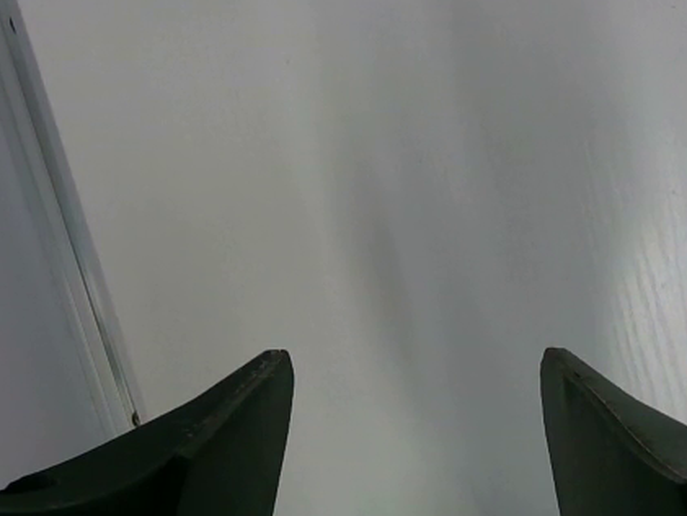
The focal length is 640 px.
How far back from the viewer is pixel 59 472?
0.269 ft

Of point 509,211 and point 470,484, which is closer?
point 509,211

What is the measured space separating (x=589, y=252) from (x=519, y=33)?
0.096m

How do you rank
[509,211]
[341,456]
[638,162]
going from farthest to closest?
[341,456] → [509,211] → [638,162]

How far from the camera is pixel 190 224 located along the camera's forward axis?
32.9 centimetres

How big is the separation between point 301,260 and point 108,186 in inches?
4.42

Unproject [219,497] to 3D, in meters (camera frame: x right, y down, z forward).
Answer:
(-0.019, 0.037, 0.098)

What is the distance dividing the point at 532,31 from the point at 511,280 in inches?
4.10

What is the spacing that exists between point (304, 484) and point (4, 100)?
0.273m

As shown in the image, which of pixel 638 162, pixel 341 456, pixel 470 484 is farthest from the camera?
pixel 341 456

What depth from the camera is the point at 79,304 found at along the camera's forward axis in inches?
14.87

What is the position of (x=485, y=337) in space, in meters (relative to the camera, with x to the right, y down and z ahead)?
(0.064, 0.036, 0.283)

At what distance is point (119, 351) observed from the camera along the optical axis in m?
0.360

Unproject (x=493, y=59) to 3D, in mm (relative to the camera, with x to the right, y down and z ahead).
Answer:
(63, -83, 265)

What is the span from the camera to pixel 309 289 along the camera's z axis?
31.1 centimetres

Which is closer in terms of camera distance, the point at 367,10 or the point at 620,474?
the point at 620,474

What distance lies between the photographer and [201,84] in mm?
315

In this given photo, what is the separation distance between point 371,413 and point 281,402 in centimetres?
17.7

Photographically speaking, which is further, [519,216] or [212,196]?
[212,196]

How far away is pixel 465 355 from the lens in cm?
28.7

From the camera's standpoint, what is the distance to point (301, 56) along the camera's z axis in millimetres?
295

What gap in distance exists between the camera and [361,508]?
1.045 ft
